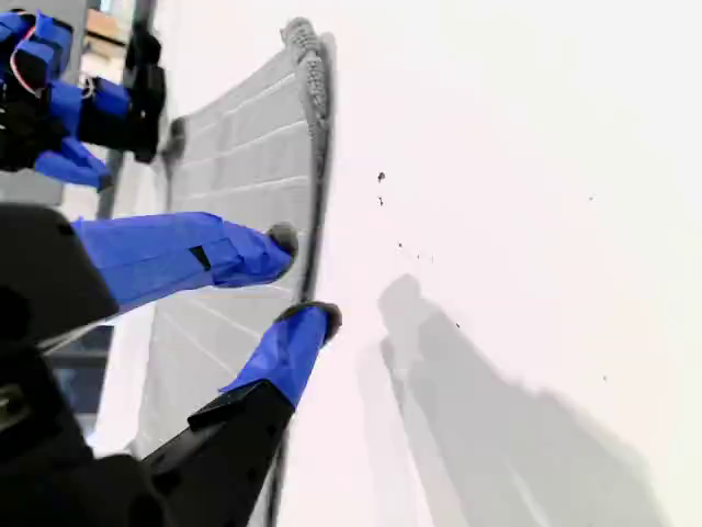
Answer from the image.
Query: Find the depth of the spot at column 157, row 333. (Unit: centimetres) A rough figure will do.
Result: 44 centimetres from the camera.
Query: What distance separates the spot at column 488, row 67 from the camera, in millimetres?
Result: Somewhere near 133 millimetres.
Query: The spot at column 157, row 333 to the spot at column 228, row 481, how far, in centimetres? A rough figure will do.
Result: 39 centimetres
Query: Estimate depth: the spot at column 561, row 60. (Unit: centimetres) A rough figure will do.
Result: It's about 11 centimetres away.
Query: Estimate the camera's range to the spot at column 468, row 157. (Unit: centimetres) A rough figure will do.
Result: 14 centimetres.
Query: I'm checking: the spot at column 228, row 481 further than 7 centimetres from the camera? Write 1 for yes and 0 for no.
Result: 1
